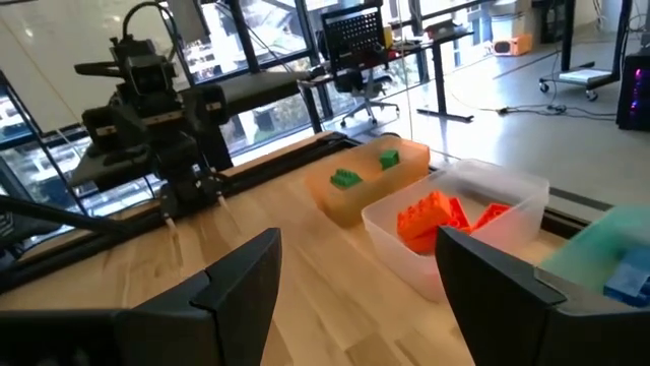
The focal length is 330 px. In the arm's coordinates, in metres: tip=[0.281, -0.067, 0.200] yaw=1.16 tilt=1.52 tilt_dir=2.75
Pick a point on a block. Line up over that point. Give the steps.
Block: pixel (389, 158)
Spot straight below the gripper: below the picture
Error right in the picture ≈ 0.051 m
Error up in the picture ≈ 0.411 m
Picture right, in the arm's axes = (cos(yaw), sin(yaw)) = (cos(1.16), sin(1.16)) = (0.399, 0.917)
Picture up, in the arm's axes = (-sin(yaw), cos(yaw)) = (-0.917, 0.399)
Move = error right * picture right + error up * picture up = 0.051 * (0.399, 0.917) + 0.411 * (-0.917, 0.399) = (-0.357, 0.211) m
Goal = tip + move = (0.281, -0.067) + (-0.357, 0.211) = (-0.076, 0.144) m
Length of the move = sqrt((-0.357)^2 + 0.211^2) = 0.415 m
Lined up before moving (within 0.02 m)? 0.415 >= 0.02, so no
